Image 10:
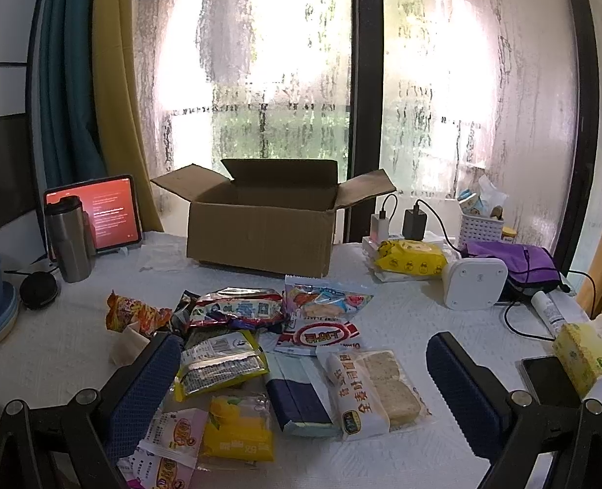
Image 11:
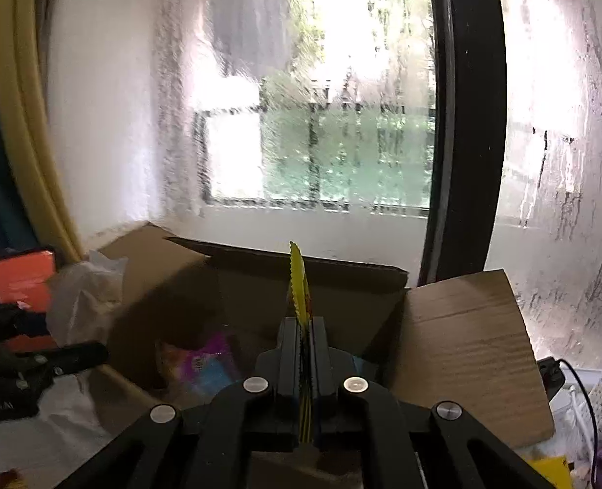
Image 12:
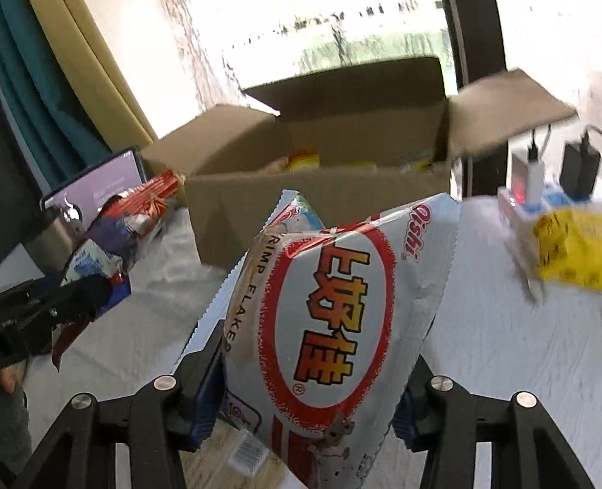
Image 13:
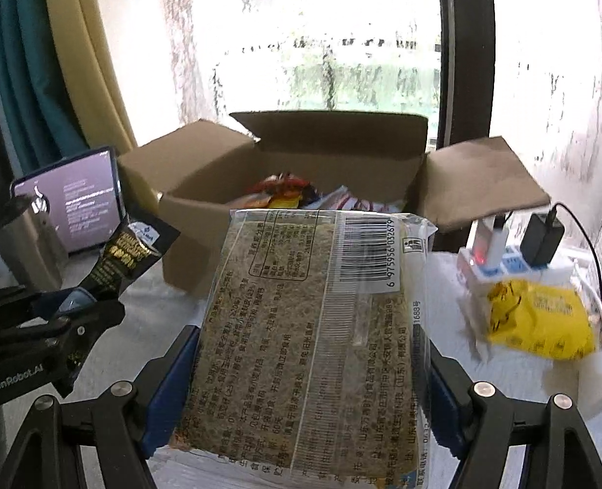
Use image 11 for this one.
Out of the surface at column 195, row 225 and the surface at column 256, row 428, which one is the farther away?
the surface at column 195, row 225
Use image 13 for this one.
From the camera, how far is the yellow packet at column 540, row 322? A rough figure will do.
approx. 20 centimeters
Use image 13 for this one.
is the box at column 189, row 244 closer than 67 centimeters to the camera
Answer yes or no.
yes
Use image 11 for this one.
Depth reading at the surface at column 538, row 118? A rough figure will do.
approx. 25 centimeters
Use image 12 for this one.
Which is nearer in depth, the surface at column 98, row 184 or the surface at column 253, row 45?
the surface at column 98, row 184
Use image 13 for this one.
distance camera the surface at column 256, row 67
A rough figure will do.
approx. 166 centimeters
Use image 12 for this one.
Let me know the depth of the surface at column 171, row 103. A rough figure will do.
approx. 152 centimeters
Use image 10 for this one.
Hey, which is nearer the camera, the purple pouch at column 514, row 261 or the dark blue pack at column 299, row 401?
the dark blue pack
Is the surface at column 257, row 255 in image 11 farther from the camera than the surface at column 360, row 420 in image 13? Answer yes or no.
yes
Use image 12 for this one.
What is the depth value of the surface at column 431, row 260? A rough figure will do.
approx. 8 centimeters
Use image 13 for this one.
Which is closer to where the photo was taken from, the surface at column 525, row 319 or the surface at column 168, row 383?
the surface at column 168, row 383
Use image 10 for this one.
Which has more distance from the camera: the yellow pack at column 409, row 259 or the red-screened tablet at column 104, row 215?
the red-screened tablet
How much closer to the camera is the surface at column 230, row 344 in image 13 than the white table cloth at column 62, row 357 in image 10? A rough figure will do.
20 centimeters
